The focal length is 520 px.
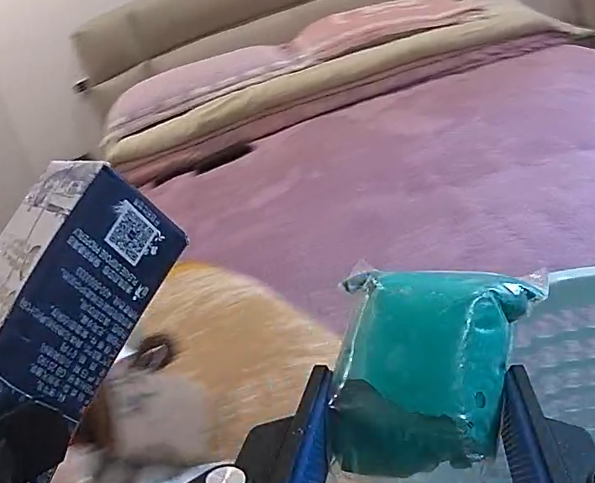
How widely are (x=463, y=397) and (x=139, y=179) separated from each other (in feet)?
5.231

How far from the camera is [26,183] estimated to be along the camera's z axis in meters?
2.265

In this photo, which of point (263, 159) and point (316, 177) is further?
point (263, 159)

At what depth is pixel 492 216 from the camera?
76.2 cm

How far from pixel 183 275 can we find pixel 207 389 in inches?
6.40

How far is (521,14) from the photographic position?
63.70 inches

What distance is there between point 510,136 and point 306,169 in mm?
472

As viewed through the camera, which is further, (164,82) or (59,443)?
(164,82)

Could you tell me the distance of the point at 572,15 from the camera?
88.49 inches

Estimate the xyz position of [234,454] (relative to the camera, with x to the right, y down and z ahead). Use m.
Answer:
(-0.041, 0.121, 0.283)

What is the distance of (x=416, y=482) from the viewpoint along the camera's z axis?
102mm

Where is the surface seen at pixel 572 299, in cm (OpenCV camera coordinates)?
(19.8, 4.2, 33.7)

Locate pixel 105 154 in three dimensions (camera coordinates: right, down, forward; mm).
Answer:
(-654, -287, 1640)

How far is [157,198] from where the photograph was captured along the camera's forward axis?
1.432 meters

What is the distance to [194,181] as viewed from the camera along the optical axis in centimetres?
143.3

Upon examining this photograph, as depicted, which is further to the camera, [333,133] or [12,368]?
[333,133]

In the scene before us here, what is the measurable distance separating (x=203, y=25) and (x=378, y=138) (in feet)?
3.840

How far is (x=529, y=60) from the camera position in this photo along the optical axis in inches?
59.08

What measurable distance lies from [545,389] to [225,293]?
0.900 ft

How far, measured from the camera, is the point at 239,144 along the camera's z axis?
1568mm

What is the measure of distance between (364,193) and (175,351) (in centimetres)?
66.2

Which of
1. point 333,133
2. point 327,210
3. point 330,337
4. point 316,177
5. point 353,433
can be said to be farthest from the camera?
point 333,133

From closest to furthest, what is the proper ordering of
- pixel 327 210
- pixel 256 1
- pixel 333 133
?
pixel 327 210
pixel 333 133
pixel 256 1
